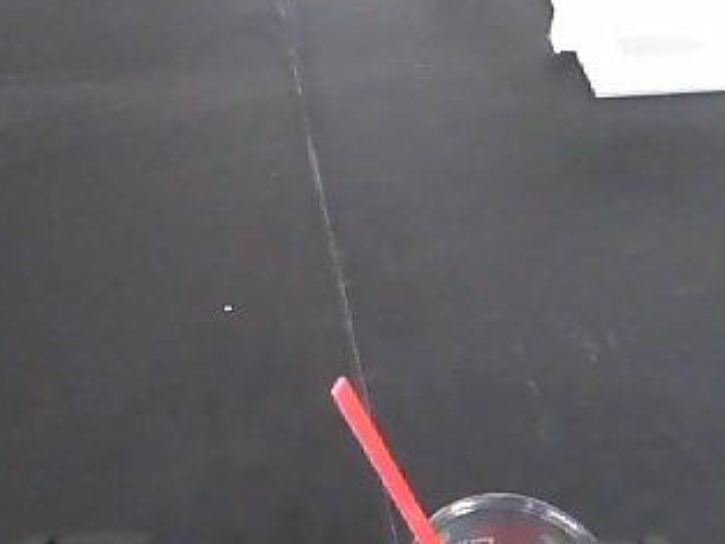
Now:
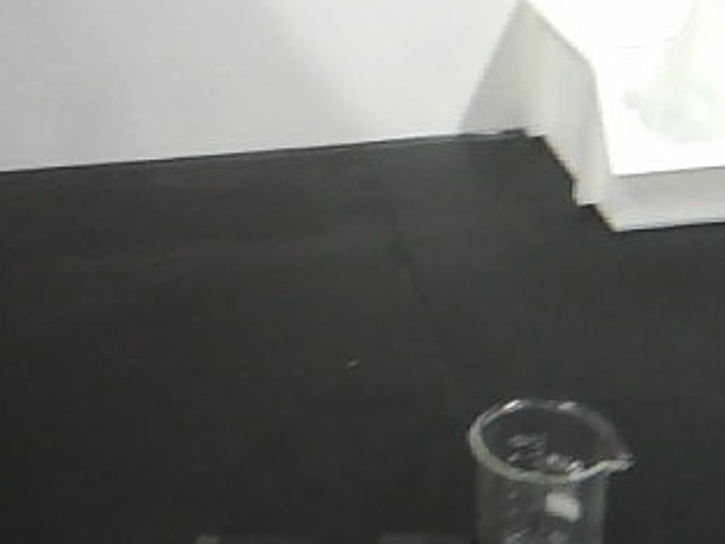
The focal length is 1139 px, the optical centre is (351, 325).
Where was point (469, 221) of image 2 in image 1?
[404, 65]
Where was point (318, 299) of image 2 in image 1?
[191, 189]
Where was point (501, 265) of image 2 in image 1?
[442, 145]
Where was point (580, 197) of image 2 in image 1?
[556, 40]
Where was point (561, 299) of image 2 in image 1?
[517, 212]
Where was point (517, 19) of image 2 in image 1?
out of view
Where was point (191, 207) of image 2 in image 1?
[31, 11]
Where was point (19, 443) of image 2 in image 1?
out of view
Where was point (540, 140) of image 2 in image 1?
out of view
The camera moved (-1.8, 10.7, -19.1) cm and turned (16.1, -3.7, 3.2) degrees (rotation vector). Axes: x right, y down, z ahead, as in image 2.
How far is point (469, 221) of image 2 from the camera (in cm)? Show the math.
Same point in image 1: (404, 65)
Lens distortion: small
With the camera's turn undone = (404, 65) rotated by (-16.1, 3.7, -3.2) degrees = (471, 384)
Disparity in y = 384 - 221 = 163 px
Pixels from centre = 384 - 325 = 59 px
Depth = (focal length * move down - pixels from centre * move ahead) / disparity = (1139 * 10.7 - 59 * (-19.1)) / 163 = (12187.3 - (-1126.9)) / 163 = 13314.2 / 163 = 81.7 cm
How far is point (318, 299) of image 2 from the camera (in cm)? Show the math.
Same point in image 1: (191, 189)
Lens distortion: small
With the camera's turn undone = (191, 189) rotated by (-16.1, 3.7, -3.2) degrees = (267, 518)
Disparity in y = 518 - 299 = 219 px
Pixels from centre = 518 - 325 = 193 px
Depth = (focal length * move down - pixels from centre * move ahead) / disparity = (1139 * 10.7 - 193 * (-19.1)) / 219 = (12187.3 - (-3686.3)) / 219 = 15873.6 / 219 = 72.5 cm
